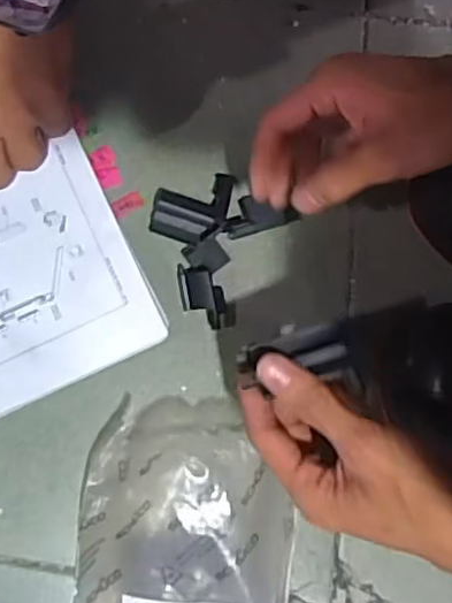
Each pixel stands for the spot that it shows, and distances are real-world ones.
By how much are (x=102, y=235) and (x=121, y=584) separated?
0.20 m

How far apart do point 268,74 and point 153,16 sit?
0.10 meters

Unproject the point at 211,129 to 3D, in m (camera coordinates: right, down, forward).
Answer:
(-0.011, -0.123, 0.479)

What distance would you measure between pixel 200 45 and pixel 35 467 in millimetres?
311

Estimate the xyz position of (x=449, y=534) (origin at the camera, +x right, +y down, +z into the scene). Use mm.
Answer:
(94, 98, 342)

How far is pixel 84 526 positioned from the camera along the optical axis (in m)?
0.41

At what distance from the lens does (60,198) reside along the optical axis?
1.433 ft

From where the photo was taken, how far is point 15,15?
0.31 m

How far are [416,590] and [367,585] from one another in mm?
29

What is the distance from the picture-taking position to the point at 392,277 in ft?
1.59

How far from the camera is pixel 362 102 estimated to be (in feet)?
1.18

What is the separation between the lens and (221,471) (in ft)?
1.26

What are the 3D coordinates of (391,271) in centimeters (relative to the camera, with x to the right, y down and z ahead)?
(10.8, -2.4, 48.5)

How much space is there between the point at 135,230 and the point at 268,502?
184 mm

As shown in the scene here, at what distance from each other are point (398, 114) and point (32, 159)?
0.21 meters

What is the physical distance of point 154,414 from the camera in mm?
450

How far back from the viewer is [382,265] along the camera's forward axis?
485mm

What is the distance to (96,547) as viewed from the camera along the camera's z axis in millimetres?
398
